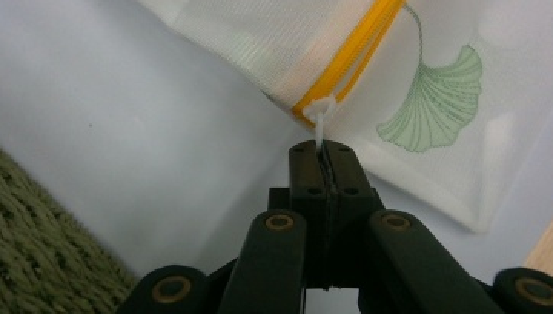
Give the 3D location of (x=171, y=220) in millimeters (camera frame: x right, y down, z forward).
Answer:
(-48, 29, 153)

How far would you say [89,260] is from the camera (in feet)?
0.467

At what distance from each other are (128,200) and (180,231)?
30 millimetres

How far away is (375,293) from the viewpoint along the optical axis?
0.070 m

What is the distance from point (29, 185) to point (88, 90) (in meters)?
0.054

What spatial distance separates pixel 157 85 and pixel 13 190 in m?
0.078

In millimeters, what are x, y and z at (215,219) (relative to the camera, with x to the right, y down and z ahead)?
(-27, 28, 149)

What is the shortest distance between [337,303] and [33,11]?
21.9 cm

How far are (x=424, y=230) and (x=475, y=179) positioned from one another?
0.272 feet

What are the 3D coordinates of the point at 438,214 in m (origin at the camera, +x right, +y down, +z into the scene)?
(0.067, 0.024, 0.135)

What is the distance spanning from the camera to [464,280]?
0.178ft

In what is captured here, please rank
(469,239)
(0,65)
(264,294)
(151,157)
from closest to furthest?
1. (264,294)
2. (469,239)
3. (151,157)
4. (0,65)

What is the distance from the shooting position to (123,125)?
0.166 meters

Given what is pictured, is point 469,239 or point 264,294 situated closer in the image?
point 264,294

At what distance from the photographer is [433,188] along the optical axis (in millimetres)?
137

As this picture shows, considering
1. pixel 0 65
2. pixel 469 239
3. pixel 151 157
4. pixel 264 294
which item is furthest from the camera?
pixel 0 65

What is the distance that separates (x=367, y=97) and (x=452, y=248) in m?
0.071

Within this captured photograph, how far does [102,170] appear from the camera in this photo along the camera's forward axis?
0.163 meters

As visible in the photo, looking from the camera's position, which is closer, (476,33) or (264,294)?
(264,294)

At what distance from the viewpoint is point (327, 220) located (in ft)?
0.260

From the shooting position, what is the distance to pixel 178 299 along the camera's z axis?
5.4 cm

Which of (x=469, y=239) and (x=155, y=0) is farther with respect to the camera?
(x=155, y=0)

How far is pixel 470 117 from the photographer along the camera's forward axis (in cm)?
14.0
